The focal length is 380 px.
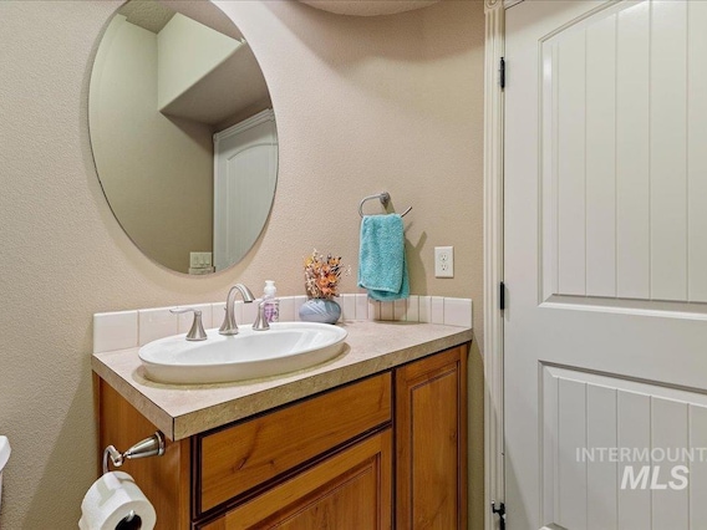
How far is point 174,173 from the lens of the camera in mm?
1187

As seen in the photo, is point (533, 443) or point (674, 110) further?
point (533, 443)

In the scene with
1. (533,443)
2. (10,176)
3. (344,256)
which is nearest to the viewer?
(10,176)

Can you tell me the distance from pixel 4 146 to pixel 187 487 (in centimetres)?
89

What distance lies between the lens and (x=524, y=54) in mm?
1329

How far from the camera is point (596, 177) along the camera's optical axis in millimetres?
1185

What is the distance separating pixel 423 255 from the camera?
1.61 metres

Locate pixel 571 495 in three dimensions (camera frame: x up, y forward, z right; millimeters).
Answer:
(-740, 1228, 699)

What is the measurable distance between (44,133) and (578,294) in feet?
5.17

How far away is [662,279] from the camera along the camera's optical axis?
107 centimetres

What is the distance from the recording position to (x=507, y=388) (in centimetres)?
137

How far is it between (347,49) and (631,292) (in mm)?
1413

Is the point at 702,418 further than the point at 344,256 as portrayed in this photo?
No

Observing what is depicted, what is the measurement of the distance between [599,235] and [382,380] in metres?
0.80

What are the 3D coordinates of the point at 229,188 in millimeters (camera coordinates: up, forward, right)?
(268, 1310, -434)

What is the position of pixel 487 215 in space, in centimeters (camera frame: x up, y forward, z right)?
(18, 142, 50)

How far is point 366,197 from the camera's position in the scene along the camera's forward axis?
165 centimetres

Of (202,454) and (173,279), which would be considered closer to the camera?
(202,454)

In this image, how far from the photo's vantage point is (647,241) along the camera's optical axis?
1097mm

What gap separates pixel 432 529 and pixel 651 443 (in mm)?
703

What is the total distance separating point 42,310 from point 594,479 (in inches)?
64.5

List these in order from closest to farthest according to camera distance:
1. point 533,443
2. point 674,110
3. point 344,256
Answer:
1. point 674,110
2. point 533,443
3. point 344,256

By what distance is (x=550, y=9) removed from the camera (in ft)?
4.18
